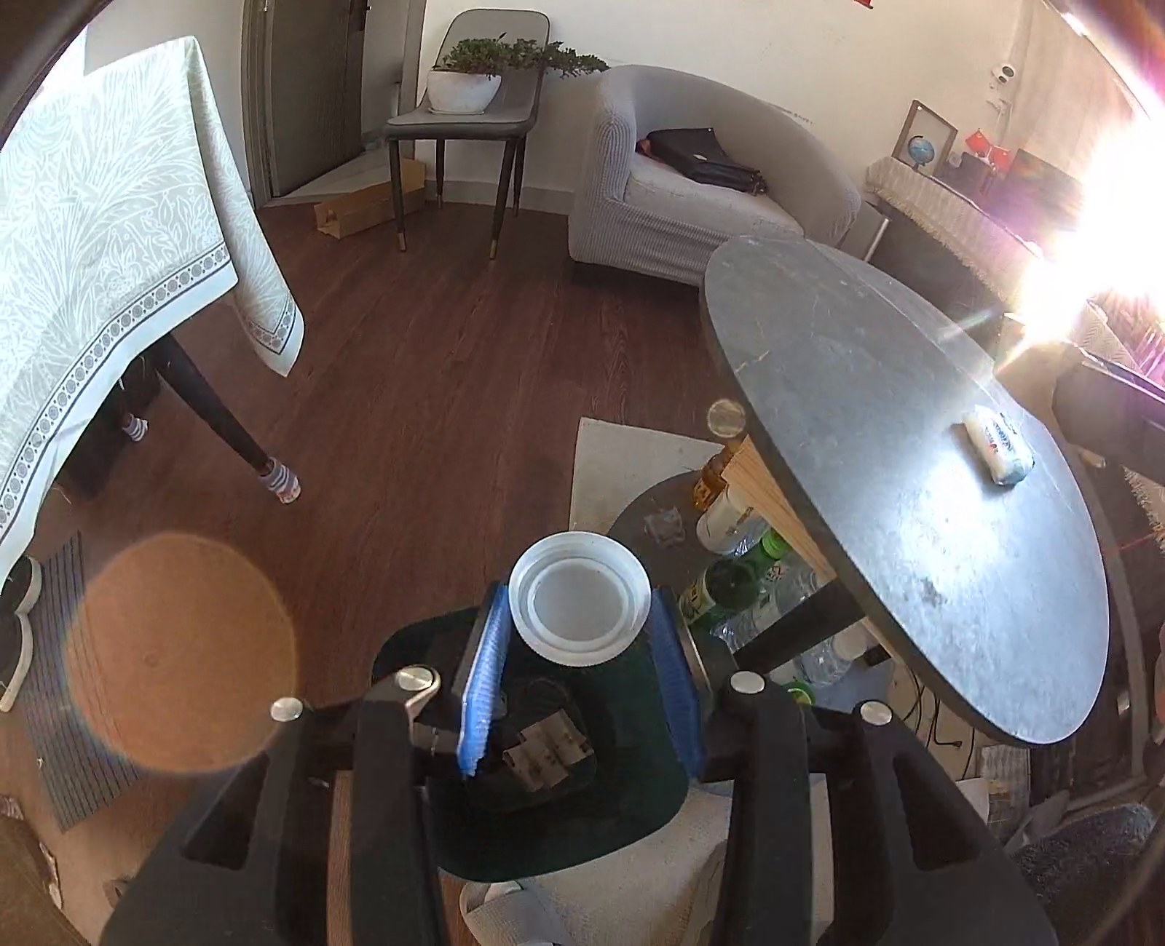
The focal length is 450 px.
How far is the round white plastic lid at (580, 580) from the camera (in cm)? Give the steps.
Actual size ≈ 3.9 cm
Endpoints: (580, 531), (580, 667)
Size in pixels = 667 − 531 = 136 px
Distance = focal length × actual size ÷ size in pixels = 450 × 3.9 ÷ 136 = 12.9 cm
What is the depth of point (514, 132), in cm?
89.5
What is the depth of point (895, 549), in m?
0.149
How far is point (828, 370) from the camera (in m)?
0.214
